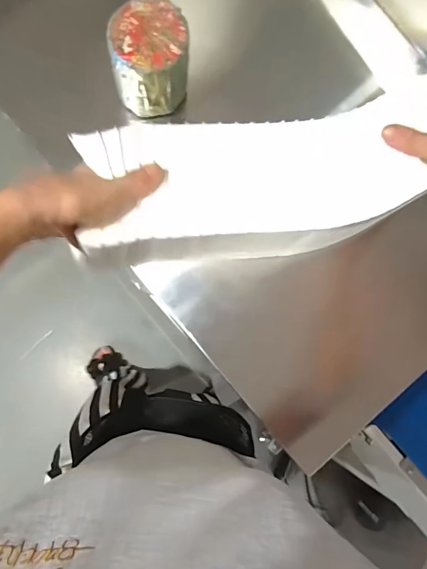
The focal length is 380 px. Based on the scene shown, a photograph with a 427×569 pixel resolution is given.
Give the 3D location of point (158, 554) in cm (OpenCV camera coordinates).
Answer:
(-3.2, 15.8, 20.3)

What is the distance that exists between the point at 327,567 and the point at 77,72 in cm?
90.9

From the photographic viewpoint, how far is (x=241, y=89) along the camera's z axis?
2.950 feet

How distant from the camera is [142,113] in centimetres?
52.8

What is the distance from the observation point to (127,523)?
219mm

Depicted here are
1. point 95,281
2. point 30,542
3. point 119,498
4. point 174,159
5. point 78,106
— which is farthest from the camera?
point 95,281

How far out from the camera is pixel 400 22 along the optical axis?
57.5 cm

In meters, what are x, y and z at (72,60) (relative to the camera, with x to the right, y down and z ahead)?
(-0.278, -0.432, 0.795)

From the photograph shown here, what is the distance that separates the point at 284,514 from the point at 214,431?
9.70 inches

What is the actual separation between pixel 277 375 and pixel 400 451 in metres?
0.219

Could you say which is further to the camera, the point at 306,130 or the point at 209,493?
the point at 306,130

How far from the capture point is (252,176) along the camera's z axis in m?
0.408

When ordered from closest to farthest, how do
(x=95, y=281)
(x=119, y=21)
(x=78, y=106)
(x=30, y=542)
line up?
(x=30, y=542)
(x=119, y=21)
(x=78, y=106)
(x=95, y=281)

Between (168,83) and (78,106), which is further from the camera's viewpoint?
(78,106)

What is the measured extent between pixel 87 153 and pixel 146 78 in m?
0.123

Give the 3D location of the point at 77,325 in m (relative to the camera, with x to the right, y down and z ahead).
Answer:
(-0.528, 0.165, 1.443)

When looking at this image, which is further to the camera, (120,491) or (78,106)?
(78,106)

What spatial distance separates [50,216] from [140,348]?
3.416 feet

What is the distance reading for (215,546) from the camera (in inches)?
8.37

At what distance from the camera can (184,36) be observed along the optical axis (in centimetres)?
45.3

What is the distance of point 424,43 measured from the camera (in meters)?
0.565

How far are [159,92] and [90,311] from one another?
1.103 metres

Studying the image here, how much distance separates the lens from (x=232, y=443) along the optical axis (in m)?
0.478
